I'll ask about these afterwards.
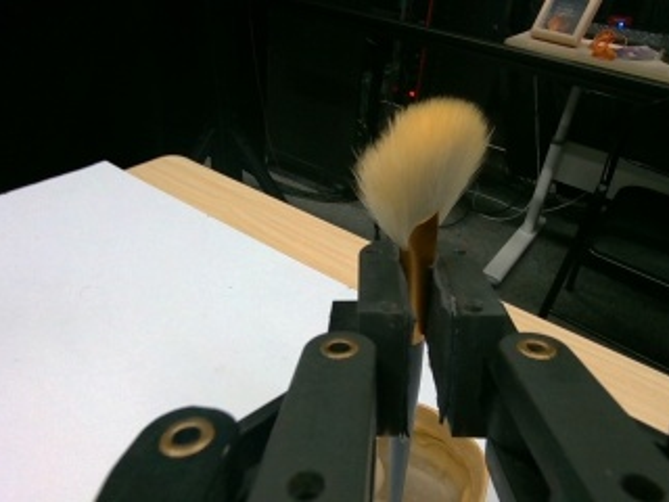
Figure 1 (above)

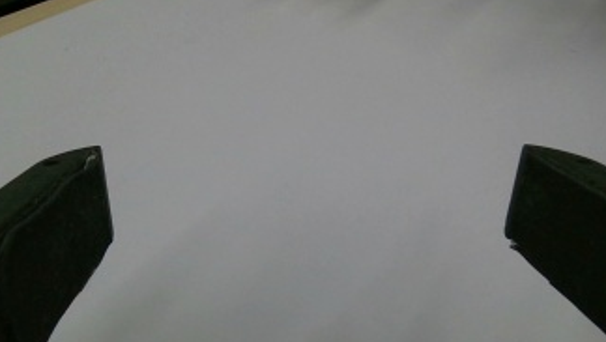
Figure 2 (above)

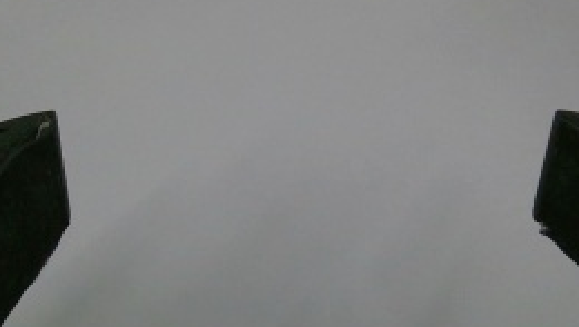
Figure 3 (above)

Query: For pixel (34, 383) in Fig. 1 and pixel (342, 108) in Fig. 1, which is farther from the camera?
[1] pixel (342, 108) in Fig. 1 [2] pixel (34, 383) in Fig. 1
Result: [1]
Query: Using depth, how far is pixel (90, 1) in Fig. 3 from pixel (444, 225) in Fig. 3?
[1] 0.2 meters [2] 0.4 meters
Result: [1]
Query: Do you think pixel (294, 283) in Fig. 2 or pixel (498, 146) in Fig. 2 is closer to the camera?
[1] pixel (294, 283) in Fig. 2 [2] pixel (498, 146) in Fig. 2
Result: [1]
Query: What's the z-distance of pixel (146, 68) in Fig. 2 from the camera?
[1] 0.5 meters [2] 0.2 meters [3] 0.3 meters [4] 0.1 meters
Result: [3]
